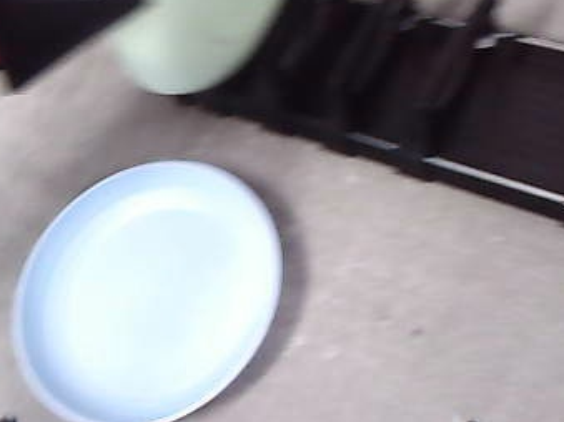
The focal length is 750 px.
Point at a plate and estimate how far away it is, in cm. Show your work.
Position in the image: (148, 294)
Edges: (42, 400), (251, 191)
Size in the image = sqrt((251 - 42)^2 + (400 - 191)^2) = 296 px
Actual size: about 19.9 cm
Depth = focal length * actual size / size in the image = 750 * 19.9 / 296 = 50.4 cm
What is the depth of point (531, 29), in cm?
51.3
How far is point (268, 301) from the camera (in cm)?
49.3
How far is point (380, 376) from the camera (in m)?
0.460
